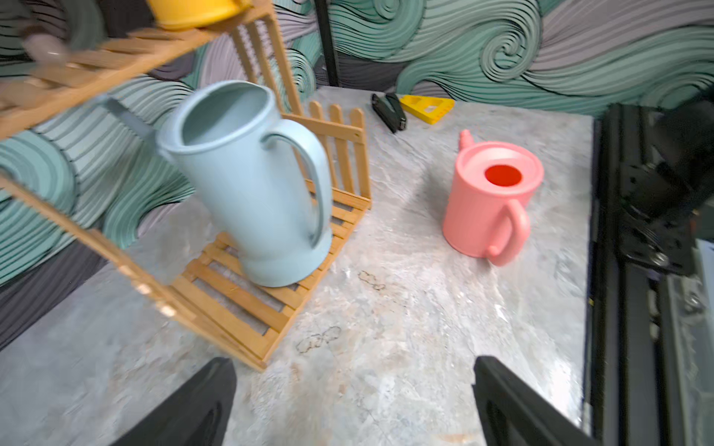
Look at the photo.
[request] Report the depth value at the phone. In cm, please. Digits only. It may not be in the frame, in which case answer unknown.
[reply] unknown
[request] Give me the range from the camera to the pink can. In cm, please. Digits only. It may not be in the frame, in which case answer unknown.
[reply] 29
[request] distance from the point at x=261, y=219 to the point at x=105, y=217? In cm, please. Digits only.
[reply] 41
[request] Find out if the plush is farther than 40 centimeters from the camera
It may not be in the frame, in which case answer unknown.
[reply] unknown
